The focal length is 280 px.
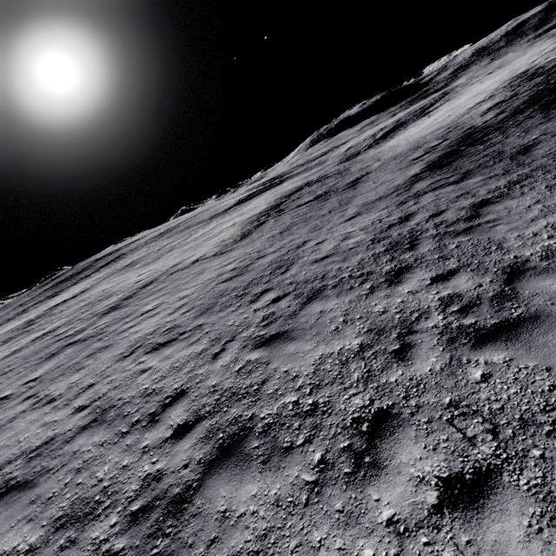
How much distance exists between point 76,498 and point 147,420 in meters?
1.43

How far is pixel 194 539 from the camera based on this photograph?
3.24 m

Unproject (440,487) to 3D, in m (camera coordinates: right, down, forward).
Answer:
(1.60, 2.08, 2.75)

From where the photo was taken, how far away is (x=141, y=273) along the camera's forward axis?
83.3ft

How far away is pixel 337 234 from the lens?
1128 cm

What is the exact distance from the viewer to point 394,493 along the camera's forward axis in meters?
2.86

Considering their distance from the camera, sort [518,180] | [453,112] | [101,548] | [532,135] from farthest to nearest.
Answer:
[453,112] → [532,135] → [518,180] → [101,548]

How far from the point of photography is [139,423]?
218 inches

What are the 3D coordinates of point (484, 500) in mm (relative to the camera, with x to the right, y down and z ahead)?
(1886, 2037, 2541)

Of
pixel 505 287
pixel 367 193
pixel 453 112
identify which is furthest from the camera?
pixel 453 112

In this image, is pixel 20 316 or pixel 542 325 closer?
pixel 542 325

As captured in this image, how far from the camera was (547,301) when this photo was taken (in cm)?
422

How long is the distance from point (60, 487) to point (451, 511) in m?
6.07

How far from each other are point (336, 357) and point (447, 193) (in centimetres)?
888

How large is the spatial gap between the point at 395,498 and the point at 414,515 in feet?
0.68

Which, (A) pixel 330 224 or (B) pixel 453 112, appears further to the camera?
(B) pixel 453 112

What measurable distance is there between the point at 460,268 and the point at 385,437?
4160 millimetres

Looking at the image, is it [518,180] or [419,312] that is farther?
[518,180]

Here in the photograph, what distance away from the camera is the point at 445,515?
8.40 feet

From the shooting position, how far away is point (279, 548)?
9.32ft

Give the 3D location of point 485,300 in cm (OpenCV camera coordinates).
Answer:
(354, 38, 475)

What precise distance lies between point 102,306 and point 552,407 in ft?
73.1

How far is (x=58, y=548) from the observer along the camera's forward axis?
3838mm
